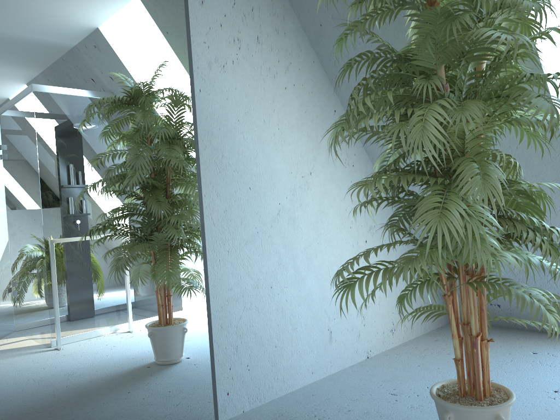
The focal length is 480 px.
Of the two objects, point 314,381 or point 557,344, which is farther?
point 557,344

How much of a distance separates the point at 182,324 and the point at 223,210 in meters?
0.55

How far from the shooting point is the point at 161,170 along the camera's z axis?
211 centimetres

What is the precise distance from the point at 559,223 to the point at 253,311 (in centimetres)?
174

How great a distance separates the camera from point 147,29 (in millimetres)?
2105

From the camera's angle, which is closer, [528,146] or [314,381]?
[528,146]

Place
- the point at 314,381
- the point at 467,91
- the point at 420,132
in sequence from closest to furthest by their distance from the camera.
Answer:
the point at 420,132 < the point at 467,91 < the point at 314,381

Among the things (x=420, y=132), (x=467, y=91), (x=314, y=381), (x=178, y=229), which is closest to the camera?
(x=420, y=132)

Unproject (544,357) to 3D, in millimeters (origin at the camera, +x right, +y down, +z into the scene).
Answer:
(1523, 850, 2788)

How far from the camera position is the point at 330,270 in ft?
9.23

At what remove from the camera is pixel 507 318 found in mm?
1748

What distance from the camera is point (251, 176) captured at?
8.02 ft

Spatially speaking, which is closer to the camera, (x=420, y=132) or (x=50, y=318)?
(x=420, y=132)

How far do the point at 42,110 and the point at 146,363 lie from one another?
1.08 m

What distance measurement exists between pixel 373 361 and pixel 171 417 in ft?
4.39

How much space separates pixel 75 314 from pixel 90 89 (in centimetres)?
87

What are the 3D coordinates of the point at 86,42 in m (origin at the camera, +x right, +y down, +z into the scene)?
(-0.77, -0.66, 1.92)

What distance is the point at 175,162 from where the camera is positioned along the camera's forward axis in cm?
217

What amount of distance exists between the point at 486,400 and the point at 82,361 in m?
1.47

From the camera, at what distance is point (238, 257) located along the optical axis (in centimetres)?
236

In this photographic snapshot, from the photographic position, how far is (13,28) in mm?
1738

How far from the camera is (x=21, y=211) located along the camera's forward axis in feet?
5.65

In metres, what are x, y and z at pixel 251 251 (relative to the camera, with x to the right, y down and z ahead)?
(-0.14, 0.21, 2.42)
